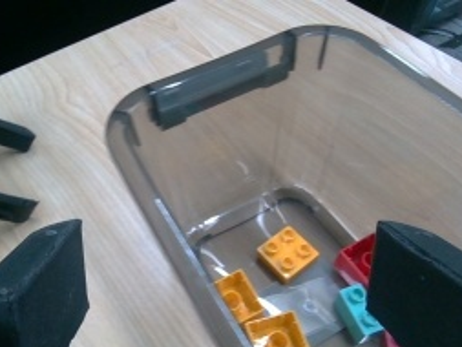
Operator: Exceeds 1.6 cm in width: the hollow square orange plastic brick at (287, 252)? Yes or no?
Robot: yes
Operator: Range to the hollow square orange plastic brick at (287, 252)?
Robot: approx. 0.283 m
